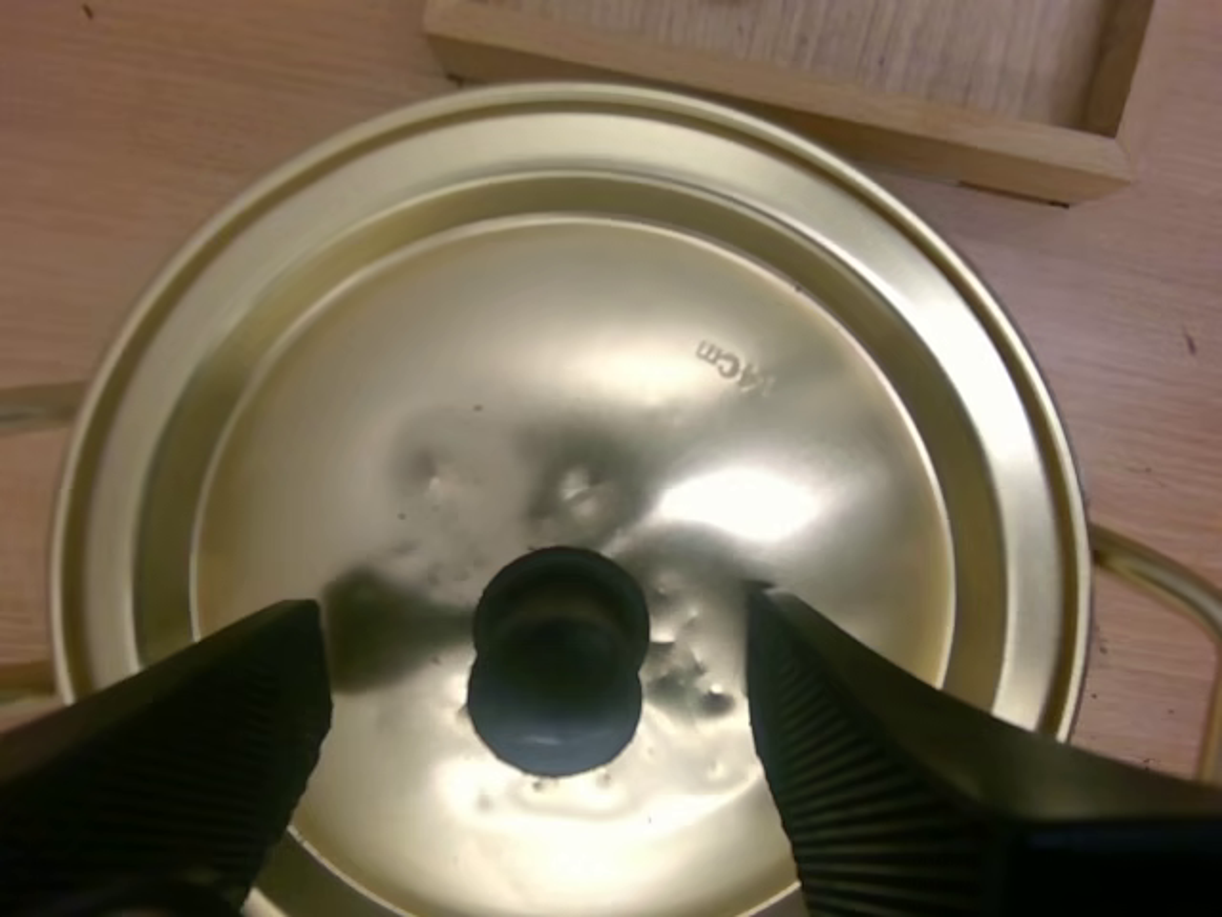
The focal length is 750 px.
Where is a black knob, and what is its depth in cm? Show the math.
Pixel: (558, 656)
Endpoints: (475, 655), (640, 668)
Apparent size = sqrt((640 - 475)^2 + (668 - 655)^2) = 166 px
True size ≈ 2.3 cm
Distance = focal length * true size / apparent size = 750 * 2.3 / 166 = 10.4 cm
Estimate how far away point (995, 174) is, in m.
0.174
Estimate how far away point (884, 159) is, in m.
0.177
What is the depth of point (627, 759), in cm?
12.7
